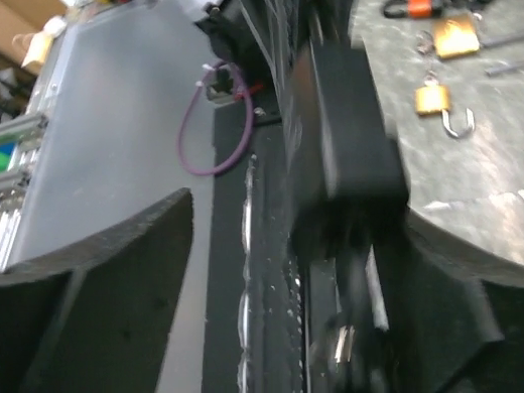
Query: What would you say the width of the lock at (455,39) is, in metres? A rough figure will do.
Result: Approximately 0.05 m.
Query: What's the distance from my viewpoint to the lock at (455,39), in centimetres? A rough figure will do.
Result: Approximately 48 cm.
